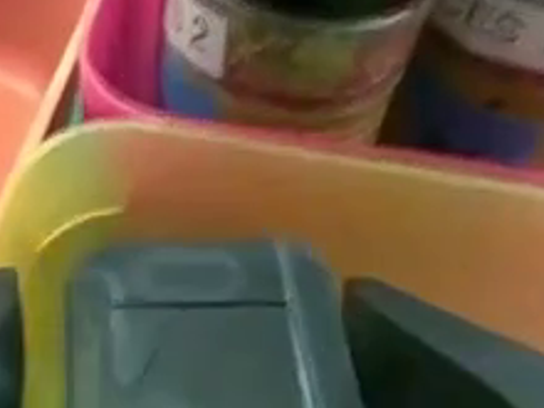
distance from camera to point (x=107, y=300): 8.8 cm
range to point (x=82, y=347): 8.4 cm
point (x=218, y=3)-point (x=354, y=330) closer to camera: Point (x=354, y=330)
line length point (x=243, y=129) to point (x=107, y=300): 5.3 cm
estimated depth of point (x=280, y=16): 12.8 cm
